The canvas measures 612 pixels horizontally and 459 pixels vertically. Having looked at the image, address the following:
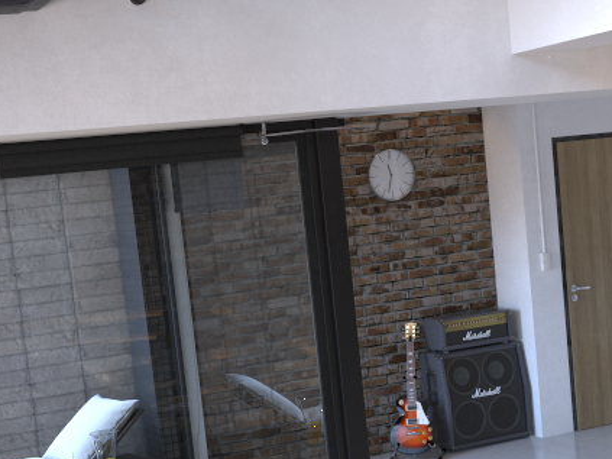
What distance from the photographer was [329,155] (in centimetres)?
559

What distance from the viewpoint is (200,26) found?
15.9 feet

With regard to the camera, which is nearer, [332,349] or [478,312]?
[332,349]

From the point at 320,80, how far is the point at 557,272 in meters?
4.59

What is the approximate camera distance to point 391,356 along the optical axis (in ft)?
30.1

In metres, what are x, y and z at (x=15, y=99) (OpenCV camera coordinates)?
(-1.01, -0.45, 4.56)

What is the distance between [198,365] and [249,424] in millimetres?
346

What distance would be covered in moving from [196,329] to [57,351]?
600 mm

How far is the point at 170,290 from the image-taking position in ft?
18.2

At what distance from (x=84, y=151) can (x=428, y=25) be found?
1.46 meters

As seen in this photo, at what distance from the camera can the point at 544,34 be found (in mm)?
5135

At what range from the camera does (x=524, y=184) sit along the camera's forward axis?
357 inches

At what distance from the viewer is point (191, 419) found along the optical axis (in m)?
5.58

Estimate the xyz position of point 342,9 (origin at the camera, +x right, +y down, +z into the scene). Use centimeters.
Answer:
(14, -84, 506)

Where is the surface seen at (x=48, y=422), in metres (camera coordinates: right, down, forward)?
(-1.11, 0.83, 5.52)

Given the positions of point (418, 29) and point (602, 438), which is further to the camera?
point (602, 438)

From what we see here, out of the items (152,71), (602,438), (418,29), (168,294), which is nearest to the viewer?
(152,71)

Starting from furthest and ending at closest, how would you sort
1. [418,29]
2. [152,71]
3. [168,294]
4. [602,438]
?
[602,438] → [168,294] → [418,29] → [152,71]

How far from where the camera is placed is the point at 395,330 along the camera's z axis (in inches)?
361

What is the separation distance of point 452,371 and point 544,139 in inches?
69.4

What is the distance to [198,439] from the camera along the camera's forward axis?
5589 mm

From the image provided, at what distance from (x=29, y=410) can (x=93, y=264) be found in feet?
2.26

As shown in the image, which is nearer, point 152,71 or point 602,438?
point 152,71
